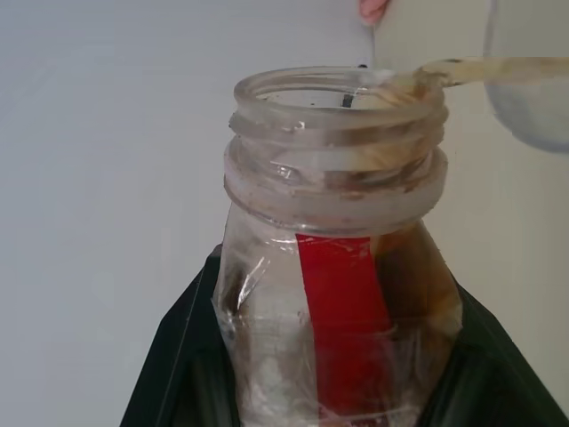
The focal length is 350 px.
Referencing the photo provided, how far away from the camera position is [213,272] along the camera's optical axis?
7.4cm

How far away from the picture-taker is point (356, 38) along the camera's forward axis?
0.612 m

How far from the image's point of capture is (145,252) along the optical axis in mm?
532

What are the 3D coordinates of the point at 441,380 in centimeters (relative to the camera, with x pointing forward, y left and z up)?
(6.6, -3.0, -3.2)

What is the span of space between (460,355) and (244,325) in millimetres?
41

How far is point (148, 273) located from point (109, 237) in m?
0.082

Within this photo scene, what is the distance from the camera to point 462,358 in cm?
6.5

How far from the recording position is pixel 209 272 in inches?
2.93

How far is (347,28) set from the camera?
61.3 cm

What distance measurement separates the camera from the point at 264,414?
0.208 feet

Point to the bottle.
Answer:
(337, 302)

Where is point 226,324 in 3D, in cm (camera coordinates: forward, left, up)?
(6.4, 1.1, -2.0)

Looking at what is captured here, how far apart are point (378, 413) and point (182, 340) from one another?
1.52 inches

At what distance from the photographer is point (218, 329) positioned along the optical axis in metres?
0.063
